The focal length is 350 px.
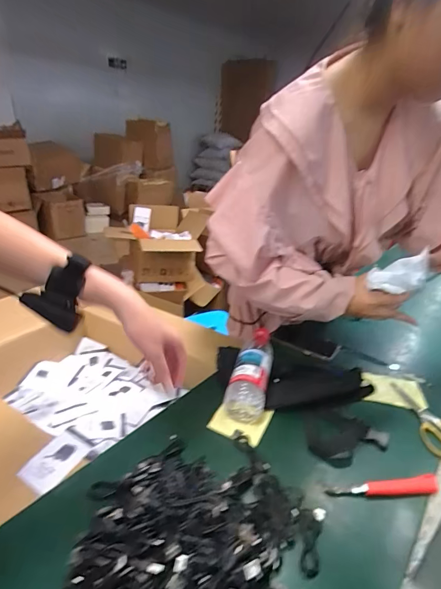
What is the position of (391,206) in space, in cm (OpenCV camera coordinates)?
(33.3, -17.1, 67.5)

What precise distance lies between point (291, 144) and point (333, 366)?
0.453 m

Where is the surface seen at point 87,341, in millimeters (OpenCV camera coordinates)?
(-392, 139, 1026)

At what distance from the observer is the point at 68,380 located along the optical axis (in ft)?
3.056

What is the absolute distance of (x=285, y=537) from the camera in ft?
1.363

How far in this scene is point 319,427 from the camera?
579 millimetres

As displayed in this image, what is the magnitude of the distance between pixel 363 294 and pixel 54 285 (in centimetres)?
49.6

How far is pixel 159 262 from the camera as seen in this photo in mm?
2074

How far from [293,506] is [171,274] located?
171.1 cm

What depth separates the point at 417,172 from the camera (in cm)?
68.0

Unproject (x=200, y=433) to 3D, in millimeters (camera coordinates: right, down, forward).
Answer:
(-32, 227, 567)

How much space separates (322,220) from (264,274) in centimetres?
14.4

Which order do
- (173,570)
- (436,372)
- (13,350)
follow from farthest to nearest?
(13,350)
(436,372)
(173,570)

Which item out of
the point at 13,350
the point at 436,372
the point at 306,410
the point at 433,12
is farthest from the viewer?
the point at 13,350

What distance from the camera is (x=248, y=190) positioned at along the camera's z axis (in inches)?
23.67

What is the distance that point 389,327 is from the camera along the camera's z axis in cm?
89.1

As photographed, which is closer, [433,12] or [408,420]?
[433,12]

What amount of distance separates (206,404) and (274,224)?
1.111ft

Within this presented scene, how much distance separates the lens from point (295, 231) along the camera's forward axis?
648mm

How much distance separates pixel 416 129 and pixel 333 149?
19.1 cm

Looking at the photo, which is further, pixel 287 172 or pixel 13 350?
pixel 13 350

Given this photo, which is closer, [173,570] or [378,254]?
[173,570]

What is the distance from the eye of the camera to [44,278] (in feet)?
1.274
